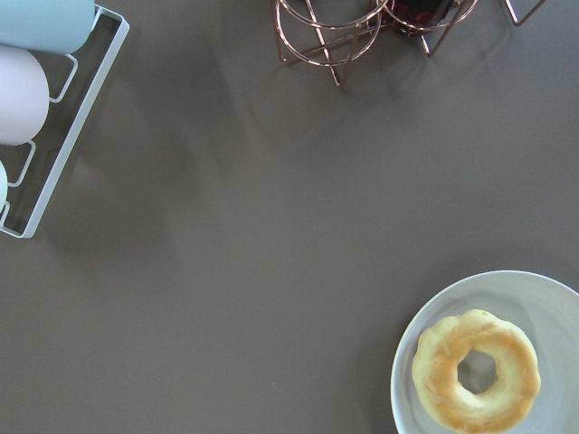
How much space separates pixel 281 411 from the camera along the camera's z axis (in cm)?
37.1

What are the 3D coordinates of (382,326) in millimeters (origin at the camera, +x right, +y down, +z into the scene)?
(82, 96, 375)

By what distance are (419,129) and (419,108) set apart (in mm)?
20

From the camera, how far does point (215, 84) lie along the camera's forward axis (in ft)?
1.300

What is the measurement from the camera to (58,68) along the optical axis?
1.311ft

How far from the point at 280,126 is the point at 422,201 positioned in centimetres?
14.7

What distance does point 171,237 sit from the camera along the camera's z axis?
386 millimetres

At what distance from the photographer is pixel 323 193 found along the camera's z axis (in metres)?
0.385

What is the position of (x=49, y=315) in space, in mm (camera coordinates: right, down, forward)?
(-220, 87, 384)

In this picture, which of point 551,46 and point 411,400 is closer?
point 411,400

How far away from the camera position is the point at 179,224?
0.387m

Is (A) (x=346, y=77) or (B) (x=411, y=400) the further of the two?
(A) (x=346, y=77)

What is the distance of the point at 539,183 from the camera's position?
1.250ft

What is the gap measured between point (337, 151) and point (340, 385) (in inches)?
8.28

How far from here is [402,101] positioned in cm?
39.0

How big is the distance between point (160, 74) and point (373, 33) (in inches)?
8.01

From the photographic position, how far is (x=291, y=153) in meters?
0.389

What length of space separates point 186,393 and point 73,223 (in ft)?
0.613

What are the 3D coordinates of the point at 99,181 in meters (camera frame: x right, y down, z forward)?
(-0.177, -0.036, 0.392)

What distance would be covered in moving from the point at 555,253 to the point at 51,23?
0.455 meters
